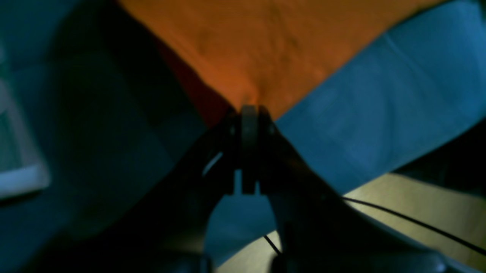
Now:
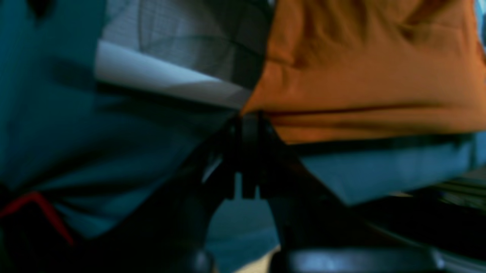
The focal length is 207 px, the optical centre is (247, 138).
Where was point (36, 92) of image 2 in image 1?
out of view
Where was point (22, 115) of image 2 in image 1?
out of view
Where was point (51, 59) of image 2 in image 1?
out of view
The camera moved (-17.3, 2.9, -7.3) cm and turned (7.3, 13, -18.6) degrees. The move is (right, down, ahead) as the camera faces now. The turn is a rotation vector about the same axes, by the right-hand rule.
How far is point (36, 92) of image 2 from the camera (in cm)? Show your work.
Match in image 1: out of view, so can't triangulate
Estimated depth ≈ 10.1 cm
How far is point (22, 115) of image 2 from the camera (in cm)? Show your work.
Match in image 1: out of view, so can't triangulate
Estimated depth ≈ 9.9 cm
